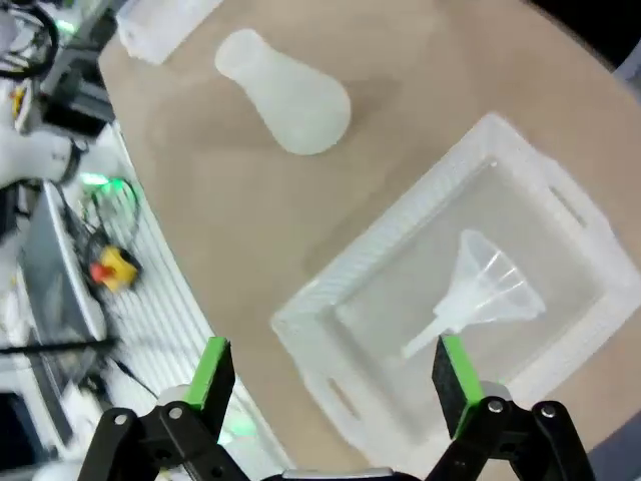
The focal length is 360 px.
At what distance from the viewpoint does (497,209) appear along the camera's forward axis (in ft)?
1.123

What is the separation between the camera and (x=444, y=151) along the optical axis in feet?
1.212

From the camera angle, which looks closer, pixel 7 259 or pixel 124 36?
pixel 124 36

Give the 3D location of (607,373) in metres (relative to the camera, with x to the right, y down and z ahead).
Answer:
(0.297, 0.133, 0.276)

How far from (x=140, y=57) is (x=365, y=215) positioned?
512 mm

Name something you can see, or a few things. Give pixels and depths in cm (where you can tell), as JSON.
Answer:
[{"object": "clear funnel", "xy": [486, 286]}, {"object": "frosted conical flask", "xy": [290, 95], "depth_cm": 33.7}]

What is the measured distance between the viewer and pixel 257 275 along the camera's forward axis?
17.69 inches

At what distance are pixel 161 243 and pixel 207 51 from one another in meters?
0.399

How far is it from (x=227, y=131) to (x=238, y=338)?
0.946ft

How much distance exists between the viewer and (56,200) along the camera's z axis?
0.876 metres

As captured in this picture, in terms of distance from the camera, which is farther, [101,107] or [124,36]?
[101,107]

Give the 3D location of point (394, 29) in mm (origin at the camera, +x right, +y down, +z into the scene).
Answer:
(93, -277, 404)

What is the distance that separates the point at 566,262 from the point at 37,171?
96.4 cm

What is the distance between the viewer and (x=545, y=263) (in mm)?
317

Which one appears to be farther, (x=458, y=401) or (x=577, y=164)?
(x=577, y=164)

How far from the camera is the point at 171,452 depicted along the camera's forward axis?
0.279ft

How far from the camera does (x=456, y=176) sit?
33.5cm

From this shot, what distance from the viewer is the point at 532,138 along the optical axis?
0.331 metres
